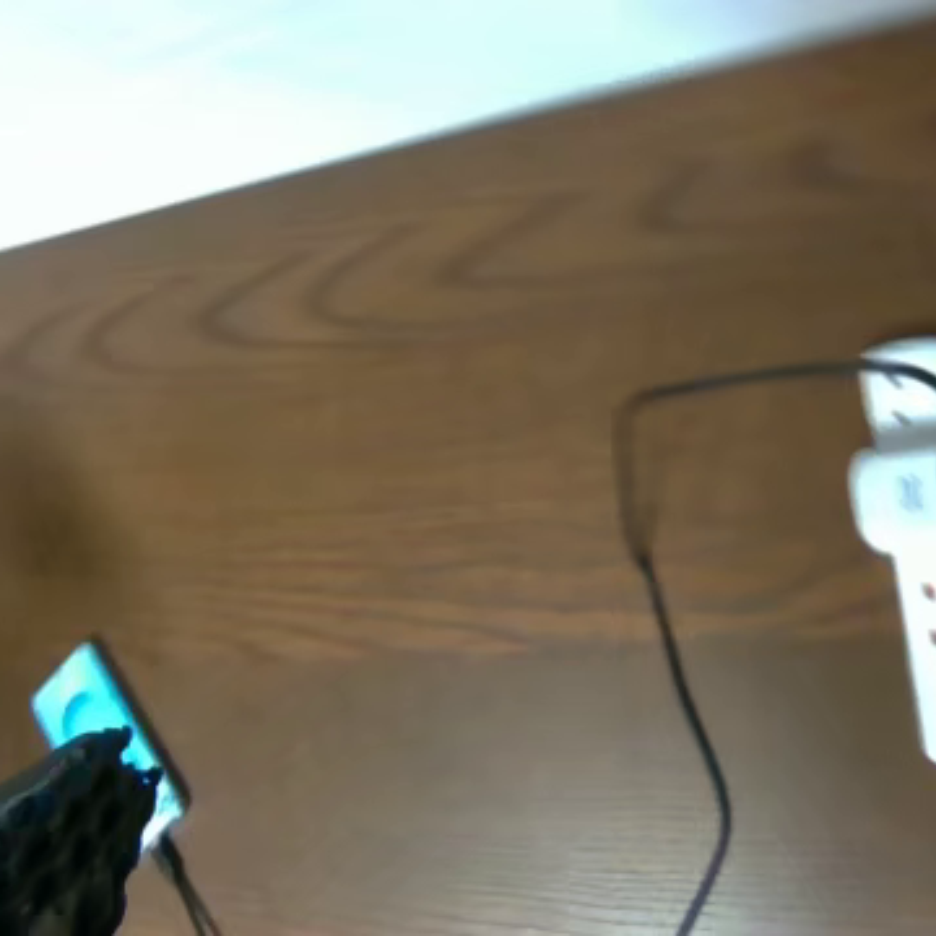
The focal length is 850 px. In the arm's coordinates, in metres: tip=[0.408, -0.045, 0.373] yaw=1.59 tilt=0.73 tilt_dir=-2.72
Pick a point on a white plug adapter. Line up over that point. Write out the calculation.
White plug adapter: pixel (911, 505)
Spot straight below the gripper: (761, 690)
Gap right in the image ≈ 0.076 m
Gap up in the image ≈ 0.086 m
Image right, in the arm's axes = (cos(yaw), sin(yaw)) = (cos(1.59), sin(1.59)) = (-0.019, 1.000)
Image up, in the arm's axes = (-sin(yaw), cos(yaw)) = (-1.000, -0.019)
Move = gap right × image right + gap up × image up = 0.076 × (-0.019, 1.000) + 0.086 × (-1.000, -0.019) = (-0.087, 0.074) m
New position = tip + move = (0.408, -0.045) + (-0.087, 0.074) = (0.321, 0.029) m
Length of the move = √((-0.087)² + 0.074²) = 0.114 m
Already lined up (within 0.02 m)? 0.114 ≥ 0.02, so no
